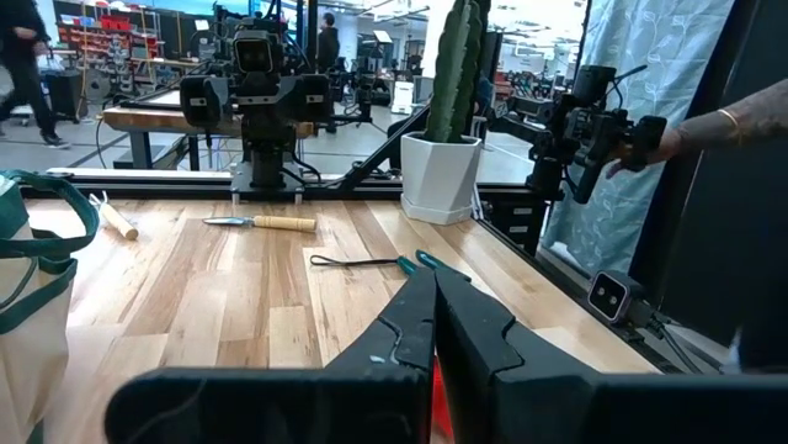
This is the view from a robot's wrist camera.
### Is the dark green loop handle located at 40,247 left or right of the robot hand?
left

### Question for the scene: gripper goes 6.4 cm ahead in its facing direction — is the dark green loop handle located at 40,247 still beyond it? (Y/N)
Y

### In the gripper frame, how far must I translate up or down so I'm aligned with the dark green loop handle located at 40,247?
down: 3.5 cm

